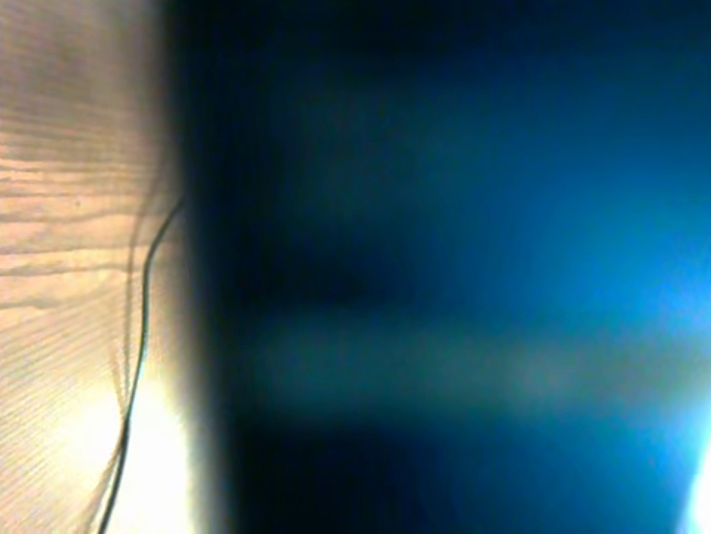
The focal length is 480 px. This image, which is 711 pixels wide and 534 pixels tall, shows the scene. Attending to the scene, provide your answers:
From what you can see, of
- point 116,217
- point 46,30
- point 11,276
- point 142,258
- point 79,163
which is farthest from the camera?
point 142,258

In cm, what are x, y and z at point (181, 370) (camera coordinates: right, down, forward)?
(-16.7, 9.9, 47.1)

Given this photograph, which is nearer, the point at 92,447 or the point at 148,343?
the point at 92,447

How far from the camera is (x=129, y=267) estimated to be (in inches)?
15.29

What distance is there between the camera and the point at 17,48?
10.92 inches

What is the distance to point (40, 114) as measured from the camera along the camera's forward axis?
29.5 centimetres

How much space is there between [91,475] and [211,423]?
0.510 ft

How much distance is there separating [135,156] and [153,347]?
0.16 m

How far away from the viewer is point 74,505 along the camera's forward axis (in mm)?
327

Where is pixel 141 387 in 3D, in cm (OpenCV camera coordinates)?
(-17.8, 10.1, 40.7)

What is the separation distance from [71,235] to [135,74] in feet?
0.49

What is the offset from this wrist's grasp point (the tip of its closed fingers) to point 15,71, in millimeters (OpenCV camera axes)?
(-194, -143, 181)

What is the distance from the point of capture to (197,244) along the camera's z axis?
18.22 inches

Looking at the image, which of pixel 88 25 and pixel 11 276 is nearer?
pixel 11 276

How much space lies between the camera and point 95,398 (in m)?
0.35

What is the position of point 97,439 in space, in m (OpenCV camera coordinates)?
(-0.185, 0.124, 0.350)

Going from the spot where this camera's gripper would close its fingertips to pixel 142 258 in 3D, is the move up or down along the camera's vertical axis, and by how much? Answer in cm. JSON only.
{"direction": "up", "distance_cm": 4.1}

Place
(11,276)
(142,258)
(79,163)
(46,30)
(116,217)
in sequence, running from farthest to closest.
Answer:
(142,258) → (116,217) → (79,163) → (46,30) → (11,276)

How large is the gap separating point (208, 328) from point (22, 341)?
200 mm

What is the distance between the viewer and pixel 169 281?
44.7 cm

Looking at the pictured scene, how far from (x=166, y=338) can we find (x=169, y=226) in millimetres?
103

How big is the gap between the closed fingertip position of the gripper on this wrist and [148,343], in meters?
0.37

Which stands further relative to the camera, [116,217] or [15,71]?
[116,217]

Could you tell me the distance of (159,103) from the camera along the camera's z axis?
427mm

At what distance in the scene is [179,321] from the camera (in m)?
0.47

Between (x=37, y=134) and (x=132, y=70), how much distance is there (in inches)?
4.79
